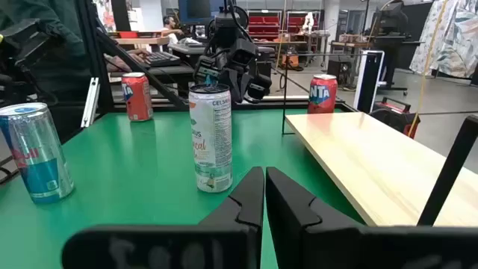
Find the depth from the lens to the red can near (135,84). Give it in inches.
26 in

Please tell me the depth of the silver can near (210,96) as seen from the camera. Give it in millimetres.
308 mm

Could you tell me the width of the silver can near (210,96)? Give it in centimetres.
5 cm

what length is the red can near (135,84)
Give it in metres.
0.13 m

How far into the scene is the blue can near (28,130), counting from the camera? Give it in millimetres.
314 mm

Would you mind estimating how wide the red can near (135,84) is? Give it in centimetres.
7 cm

